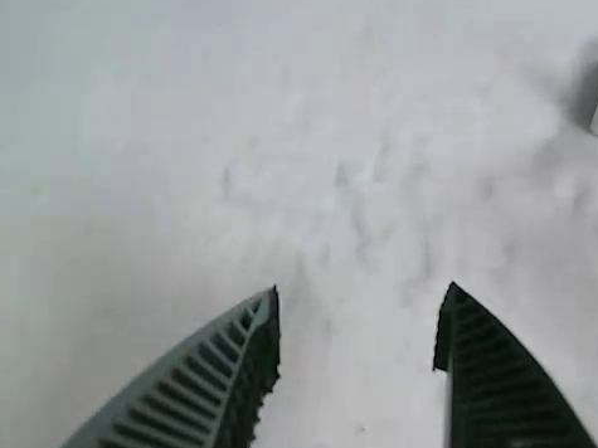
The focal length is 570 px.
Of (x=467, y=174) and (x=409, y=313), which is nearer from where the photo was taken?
(x=409, y=313)

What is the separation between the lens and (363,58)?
26.6 cm

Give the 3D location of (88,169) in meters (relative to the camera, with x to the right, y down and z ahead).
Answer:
(-0.097, -0.025, 0.265)

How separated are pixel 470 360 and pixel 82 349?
0.557 ft

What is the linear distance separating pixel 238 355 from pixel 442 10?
0.224m

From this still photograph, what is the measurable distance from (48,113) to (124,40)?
0.055 meters

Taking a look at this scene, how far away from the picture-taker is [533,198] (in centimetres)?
21.9

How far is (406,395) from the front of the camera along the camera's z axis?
7.72 inches

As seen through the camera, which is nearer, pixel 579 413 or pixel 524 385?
pixel 524 385

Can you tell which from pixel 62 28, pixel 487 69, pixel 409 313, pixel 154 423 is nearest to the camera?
pixel 154 423

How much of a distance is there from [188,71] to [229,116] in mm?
39

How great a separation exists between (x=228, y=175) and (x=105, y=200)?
0.186 ft

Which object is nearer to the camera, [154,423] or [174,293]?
[154,423]

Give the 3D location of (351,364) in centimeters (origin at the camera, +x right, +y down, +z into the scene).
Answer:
(1.9, 5.0, 20.4)

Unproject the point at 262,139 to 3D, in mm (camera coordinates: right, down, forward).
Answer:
(-17, -38, 255)

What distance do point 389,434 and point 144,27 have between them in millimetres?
236

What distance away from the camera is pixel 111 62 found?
0.295 meters

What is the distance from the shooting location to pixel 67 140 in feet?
0.905

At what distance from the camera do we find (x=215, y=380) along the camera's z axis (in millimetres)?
98

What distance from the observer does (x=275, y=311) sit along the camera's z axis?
12.0cm

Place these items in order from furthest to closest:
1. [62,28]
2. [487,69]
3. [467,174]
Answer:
[62,28]
[487,69]
[467,174]

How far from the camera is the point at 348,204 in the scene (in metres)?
0.233

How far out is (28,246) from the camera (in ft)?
0.828
